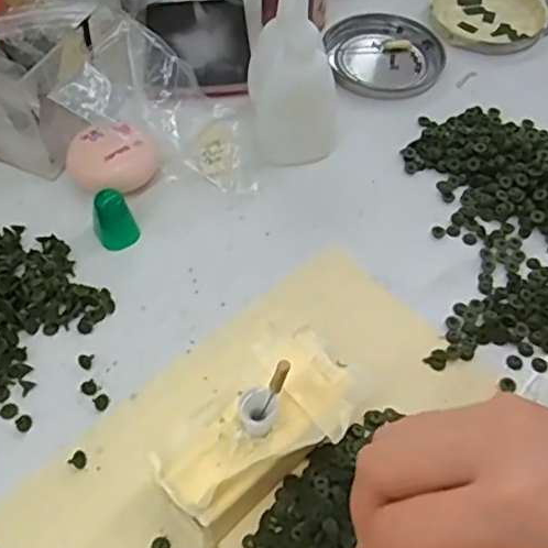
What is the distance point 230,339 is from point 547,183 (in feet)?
0.626

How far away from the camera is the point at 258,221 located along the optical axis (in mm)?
353

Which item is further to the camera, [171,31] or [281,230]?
[171,31]

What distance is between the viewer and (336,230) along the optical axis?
13.79 inches

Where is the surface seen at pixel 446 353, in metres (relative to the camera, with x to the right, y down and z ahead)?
(0.079, 0.036, 0.309)

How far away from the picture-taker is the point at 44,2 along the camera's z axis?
0.345m

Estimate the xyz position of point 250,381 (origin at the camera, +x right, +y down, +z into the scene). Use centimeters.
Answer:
(-0.9, 4.2, 26.5)

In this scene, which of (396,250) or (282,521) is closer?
(282,521)

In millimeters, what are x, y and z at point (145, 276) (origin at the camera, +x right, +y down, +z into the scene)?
(-64, 1, 330)

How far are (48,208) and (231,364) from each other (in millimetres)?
135

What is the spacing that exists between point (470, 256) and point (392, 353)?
0.074 meters

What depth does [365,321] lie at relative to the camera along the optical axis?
1.045 ft

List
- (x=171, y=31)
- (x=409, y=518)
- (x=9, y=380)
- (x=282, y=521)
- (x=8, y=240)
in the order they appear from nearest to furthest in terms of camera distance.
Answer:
(x=409, y=518)
(x=282, y=521)
(x=9, y=380)
(x=8, y=240)
(x=171, y=31)

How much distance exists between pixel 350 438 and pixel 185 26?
297 mm

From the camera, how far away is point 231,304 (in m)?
0.323

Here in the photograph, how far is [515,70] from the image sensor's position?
0.477 m

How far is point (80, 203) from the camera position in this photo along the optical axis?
1.159ft

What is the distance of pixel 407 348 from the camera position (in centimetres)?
31.2

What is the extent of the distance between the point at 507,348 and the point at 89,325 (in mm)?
196

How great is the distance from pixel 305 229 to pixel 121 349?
0.113 m

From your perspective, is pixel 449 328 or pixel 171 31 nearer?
pixel 449 328

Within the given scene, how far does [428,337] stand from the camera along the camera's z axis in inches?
12.40

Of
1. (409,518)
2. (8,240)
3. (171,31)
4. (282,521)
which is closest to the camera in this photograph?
(409,518)
